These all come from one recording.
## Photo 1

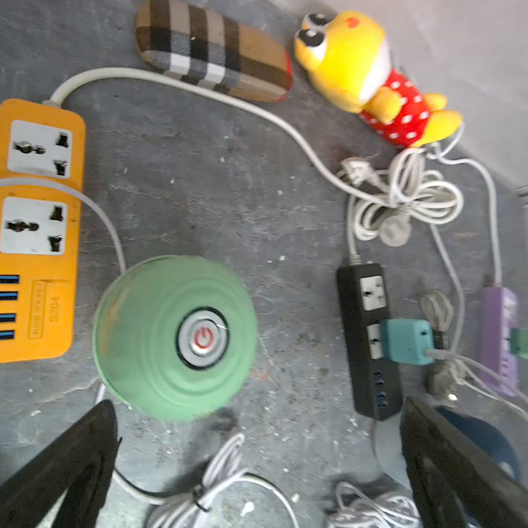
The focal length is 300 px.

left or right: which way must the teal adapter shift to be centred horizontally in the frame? left
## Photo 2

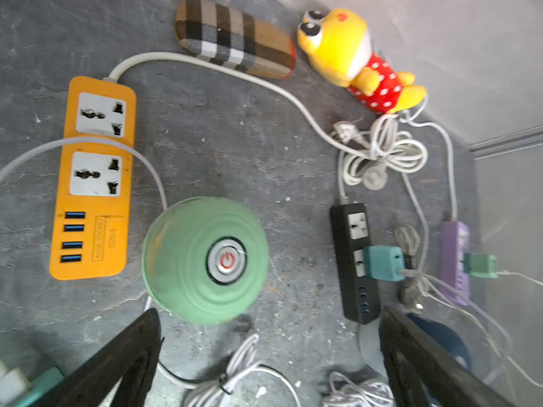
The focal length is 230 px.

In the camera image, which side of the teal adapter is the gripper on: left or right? left
